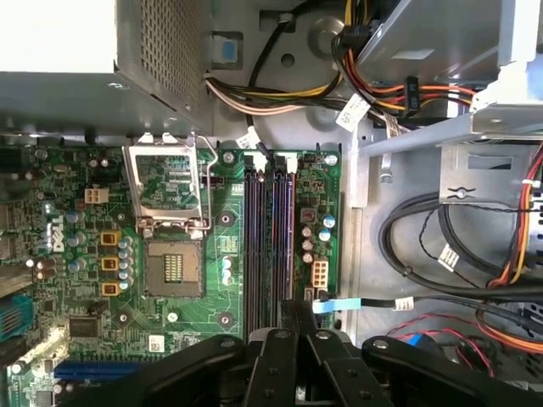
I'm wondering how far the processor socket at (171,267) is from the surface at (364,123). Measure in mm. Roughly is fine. 172
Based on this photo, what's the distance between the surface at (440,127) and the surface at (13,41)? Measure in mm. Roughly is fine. 136
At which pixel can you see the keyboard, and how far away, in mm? keyboard not found
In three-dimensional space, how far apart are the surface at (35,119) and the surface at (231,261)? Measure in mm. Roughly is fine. 144
